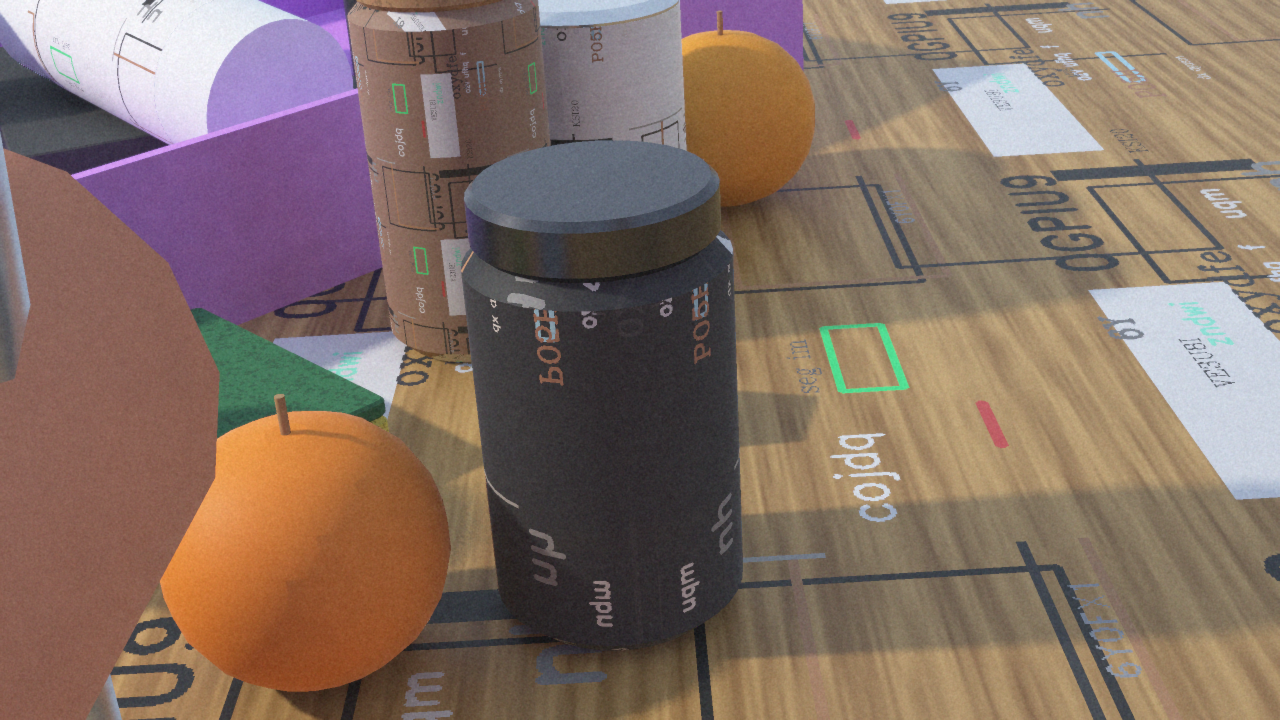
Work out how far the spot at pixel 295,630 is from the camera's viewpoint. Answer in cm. 35.7
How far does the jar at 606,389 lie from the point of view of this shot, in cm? 35.9
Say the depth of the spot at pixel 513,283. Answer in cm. 35.8
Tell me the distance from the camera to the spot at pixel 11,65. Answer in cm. 83.5
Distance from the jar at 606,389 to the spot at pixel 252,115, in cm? 35.5
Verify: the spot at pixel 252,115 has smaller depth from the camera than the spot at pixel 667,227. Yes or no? no
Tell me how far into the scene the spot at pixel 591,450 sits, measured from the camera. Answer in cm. 36.6
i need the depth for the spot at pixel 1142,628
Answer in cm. 39.5
